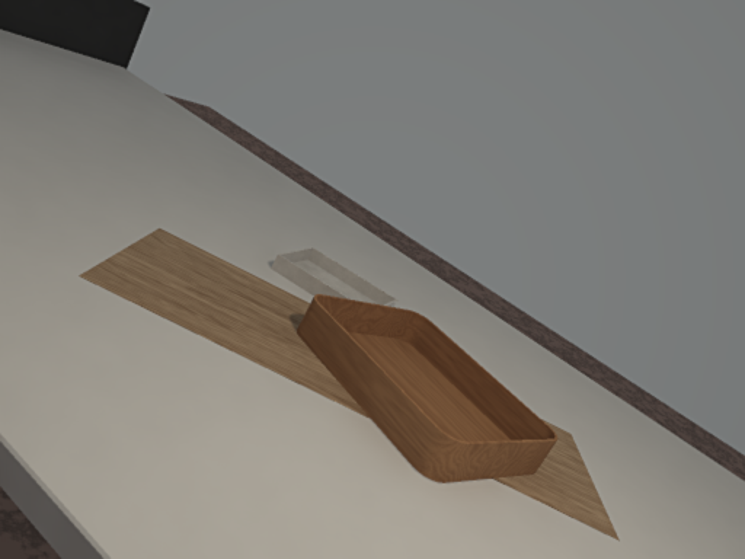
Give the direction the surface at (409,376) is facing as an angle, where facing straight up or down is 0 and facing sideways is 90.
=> Roughly 0°.
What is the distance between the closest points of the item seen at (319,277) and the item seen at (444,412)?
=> Roughly 0.8 inches.
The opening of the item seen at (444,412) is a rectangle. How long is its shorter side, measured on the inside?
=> Roughly 7.9 inches.
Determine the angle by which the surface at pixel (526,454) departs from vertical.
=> Roughly 0°.
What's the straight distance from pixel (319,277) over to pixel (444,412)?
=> Roughly 12.6 inches.
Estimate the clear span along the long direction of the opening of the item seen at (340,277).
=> Roughly 6.0 inches.
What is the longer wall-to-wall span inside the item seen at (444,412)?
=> Roughly 10.3 inches.
